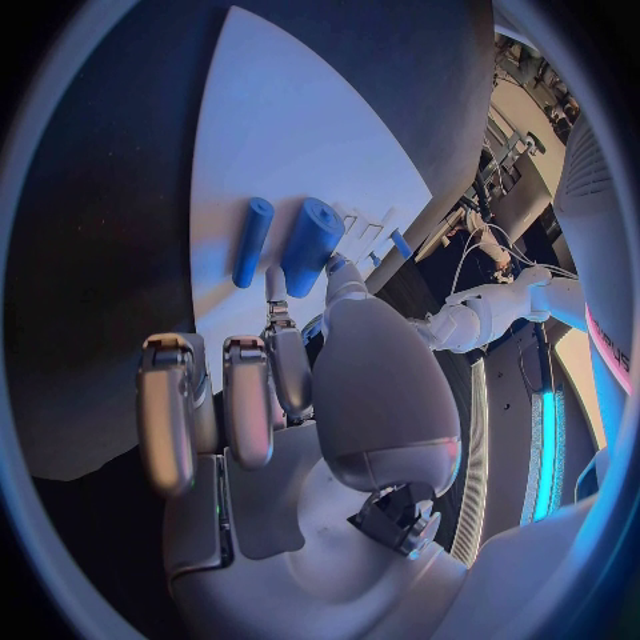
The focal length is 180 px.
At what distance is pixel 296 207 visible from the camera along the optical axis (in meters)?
0.113

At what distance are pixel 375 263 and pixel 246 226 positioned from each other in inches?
8.69

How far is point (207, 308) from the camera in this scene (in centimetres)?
12.7

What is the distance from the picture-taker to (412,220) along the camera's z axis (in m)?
0.307

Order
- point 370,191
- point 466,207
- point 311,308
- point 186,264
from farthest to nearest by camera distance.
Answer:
point 466,207
point 311,308
point 370,191
point 186,264

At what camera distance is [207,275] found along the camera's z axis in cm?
10.4

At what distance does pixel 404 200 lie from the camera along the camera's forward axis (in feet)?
0.693

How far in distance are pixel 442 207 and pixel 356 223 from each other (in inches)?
18.24

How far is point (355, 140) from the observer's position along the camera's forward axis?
0.095 metres

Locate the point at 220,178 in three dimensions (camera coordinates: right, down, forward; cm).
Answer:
(-4.4, -5.2, 6.6)

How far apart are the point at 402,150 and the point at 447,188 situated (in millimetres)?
318

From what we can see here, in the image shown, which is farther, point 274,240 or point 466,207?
point 466,207

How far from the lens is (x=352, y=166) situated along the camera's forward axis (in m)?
0.112

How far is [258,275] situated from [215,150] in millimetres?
92

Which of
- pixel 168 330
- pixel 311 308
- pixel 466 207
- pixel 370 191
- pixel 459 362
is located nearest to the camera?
pixel 168 330

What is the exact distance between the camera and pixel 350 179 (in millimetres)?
122

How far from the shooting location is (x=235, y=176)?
71 mm

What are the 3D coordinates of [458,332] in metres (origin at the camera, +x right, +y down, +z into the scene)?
(0.304, 0.022, 0.310)

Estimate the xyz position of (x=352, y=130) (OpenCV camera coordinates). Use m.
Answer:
(0.024, -0.095, 0.087)

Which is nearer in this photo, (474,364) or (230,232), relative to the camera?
(230,232)

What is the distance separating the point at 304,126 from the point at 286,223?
56mm

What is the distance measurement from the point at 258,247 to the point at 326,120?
69 millimetres

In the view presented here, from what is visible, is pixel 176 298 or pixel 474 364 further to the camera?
pixel 474 364
